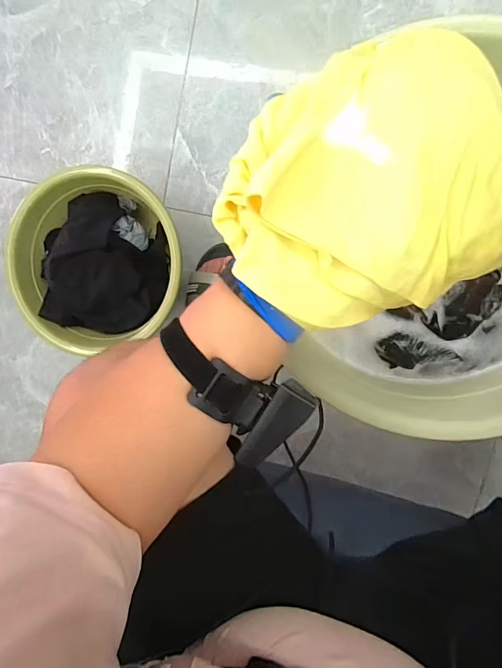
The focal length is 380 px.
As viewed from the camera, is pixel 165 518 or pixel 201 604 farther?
pixel 201 604

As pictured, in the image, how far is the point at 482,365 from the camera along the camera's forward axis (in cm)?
48.6

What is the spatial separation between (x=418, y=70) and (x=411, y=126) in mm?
46

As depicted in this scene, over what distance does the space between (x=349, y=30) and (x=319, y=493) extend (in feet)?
2.87

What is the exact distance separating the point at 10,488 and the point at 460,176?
352mm

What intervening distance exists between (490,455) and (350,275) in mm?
821

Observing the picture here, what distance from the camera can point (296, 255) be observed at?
243 mm

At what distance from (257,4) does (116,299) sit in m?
0.70

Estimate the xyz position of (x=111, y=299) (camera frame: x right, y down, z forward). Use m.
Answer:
(-0.295, -0.077, 0.797)

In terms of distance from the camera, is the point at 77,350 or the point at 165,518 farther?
the point at 77,350

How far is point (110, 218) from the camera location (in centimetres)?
77.3

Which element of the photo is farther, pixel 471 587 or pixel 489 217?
pixel 471 587

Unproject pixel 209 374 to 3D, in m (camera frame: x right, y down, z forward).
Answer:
(-0.030, 0.026, 0.273)

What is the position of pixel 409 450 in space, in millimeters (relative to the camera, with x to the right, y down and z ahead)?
(354, 255, 900)

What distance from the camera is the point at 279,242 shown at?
0.779ft

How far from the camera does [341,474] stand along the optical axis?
897mm

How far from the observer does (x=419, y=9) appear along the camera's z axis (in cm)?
73.4

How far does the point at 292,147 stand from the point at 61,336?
0.75m

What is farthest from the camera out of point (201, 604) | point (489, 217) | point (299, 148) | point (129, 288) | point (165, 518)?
point (129, 288)

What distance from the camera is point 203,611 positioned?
40.0 centimetres

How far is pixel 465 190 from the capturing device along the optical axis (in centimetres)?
25.6

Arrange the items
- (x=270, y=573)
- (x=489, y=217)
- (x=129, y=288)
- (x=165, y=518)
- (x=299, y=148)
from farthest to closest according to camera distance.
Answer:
1. (x=129, y=288)
2. (x=270, y=573)
3. (x=165, y=518)
4. (x=489, y=217)
5. (x=299, y=148)

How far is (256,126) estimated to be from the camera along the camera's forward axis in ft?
0.78
